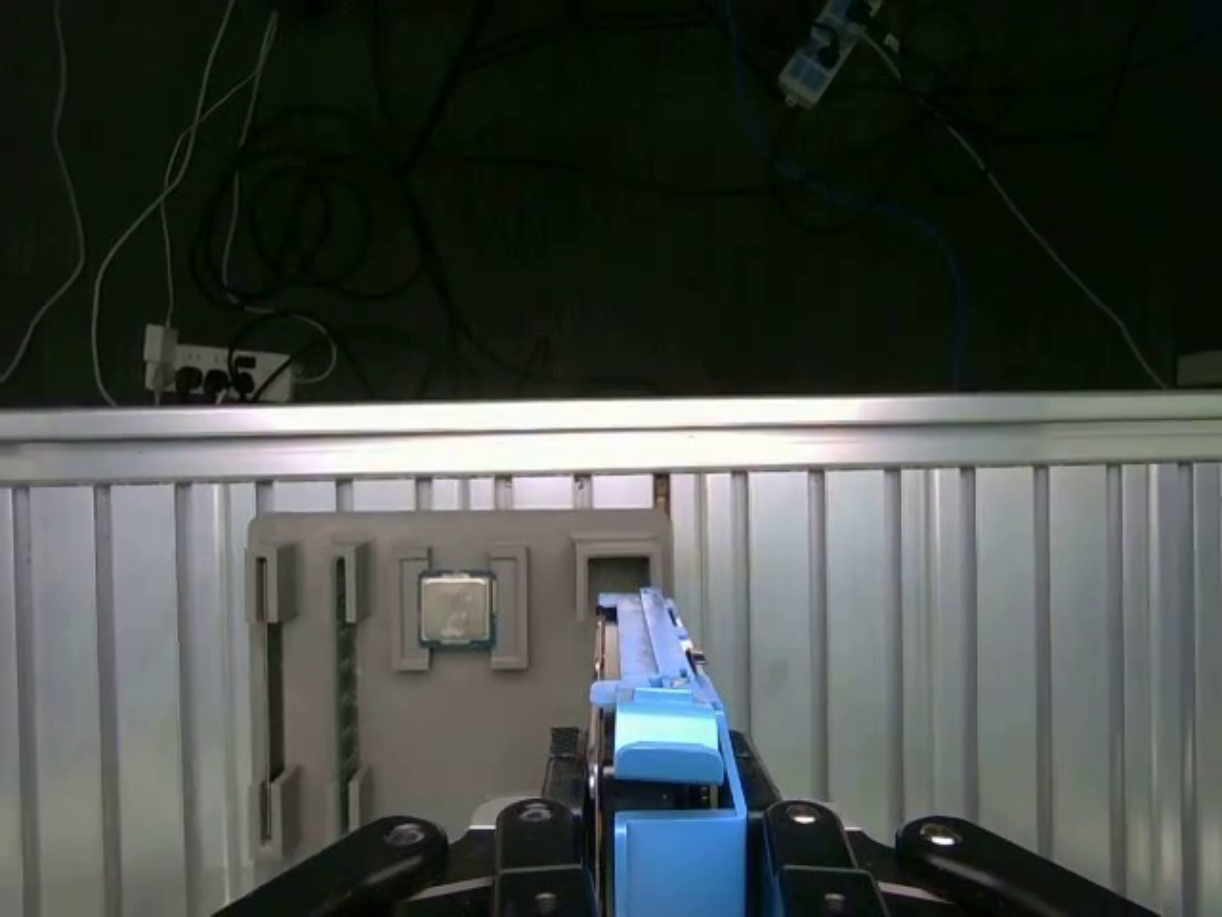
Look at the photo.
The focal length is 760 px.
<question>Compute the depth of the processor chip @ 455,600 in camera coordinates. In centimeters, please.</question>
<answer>approx. 35.8 centimeters</answer>
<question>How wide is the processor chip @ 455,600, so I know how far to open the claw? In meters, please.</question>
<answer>approx. 0.034 meters</answer>
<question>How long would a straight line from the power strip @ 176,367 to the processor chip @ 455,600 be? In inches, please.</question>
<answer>approx. 40.9 inches</answer>
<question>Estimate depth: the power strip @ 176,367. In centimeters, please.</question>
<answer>approx. 117.2 centimeters</answer>
